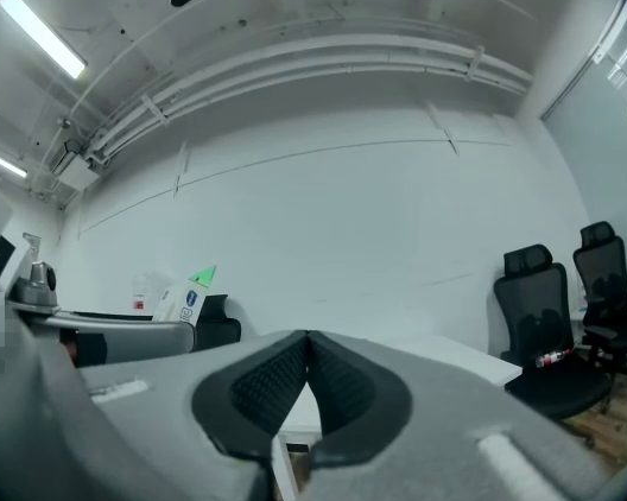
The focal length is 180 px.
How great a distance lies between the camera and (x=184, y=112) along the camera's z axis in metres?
1.157

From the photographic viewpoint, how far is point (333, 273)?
108.3cm

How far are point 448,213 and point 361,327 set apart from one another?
3.197 feet

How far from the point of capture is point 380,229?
3.632 feet

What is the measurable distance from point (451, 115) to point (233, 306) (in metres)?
2.585

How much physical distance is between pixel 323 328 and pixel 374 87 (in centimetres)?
231.5

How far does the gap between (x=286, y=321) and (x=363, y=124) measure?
166.1 centimetres

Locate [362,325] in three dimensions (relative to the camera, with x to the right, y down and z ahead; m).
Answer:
(0.290, 0.445, 0.999)

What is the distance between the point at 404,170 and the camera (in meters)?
1.177

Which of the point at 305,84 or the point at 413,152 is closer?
the point at 413,152

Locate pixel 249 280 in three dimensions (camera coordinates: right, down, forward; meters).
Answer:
(-0.414, 0.201, 1.126)

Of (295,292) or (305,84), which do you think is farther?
(305,84)

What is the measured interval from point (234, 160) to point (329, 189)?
34.58 inches

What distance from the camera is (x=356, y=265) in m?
1.078

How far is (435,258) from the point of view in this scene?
1.028m

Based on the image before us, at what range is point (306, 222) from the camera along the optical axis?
1168mm

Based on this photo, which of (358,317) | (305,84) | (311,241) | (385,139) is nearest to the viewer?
(358,317)

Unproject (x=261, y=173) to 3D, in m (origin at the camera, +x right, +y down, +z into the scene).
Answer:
(-0.403, -0.596, 1.290)

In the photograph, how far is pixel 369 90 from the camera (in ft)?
4.676

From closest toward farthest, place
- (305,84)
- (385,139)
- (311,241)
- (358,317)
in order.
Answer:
(358,317)
(311,241)
(385,139)
(305,84)

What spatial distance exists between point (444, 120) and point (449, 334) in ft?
6.058

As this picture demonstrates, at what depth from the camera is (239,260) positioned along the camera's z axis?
116.1 centimetres

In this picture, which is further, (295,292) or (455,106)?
(455,106)
